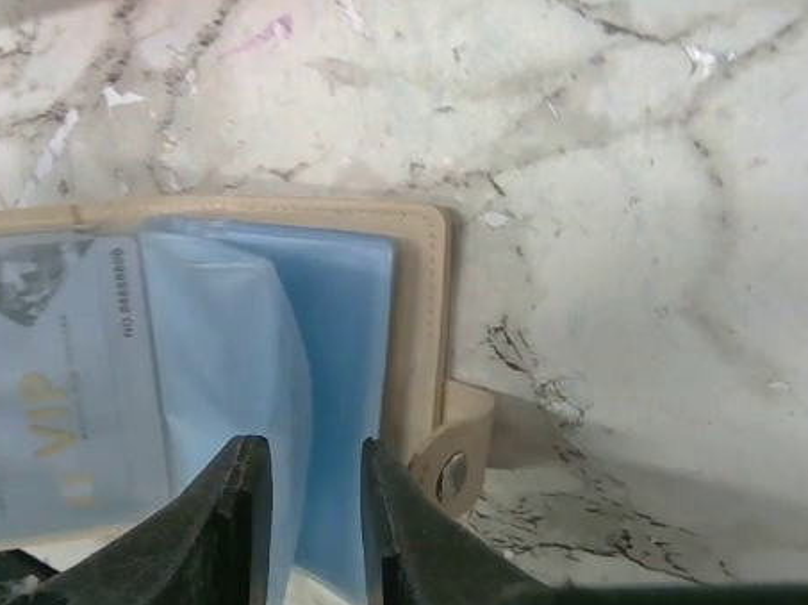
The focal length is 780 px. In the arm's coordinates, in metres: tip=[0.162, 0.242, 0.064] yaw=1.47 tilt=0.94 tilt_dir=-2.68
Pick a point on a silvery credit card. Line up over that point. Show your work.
Silvery credit card: pixel (24, 304)
Going straight down, the gripper lands at: (433, 417)
Offset right in the image ~ -0.090 m
Offset up in the image ~ 0.027 m
Image right, in the arm's axes = (cos(yaw), sin(yaw)) = (cos(1.47), sin(1.47)) = (0.101, 0.995)
Image up, in the arm's axes = (-sin(yaw), cos(yaw)) = (-0.995, 0.101)
Move = offset right * image right + offset up * image up = -0.090 * (0.101, 0.995) + 0.027 * (-0.995, 0.101) = (-0.036, -0.087) m
New position = tip + move = (0.162, 0.242) + (-0.036, -0.087) = (0.126, 0.155) m
Length of the move = sqrt((-0.036)**2 + (-0.087)**2) = 0.094 m
Lined up already (within 0.02 m)? 0.094 >= 0.02, so no
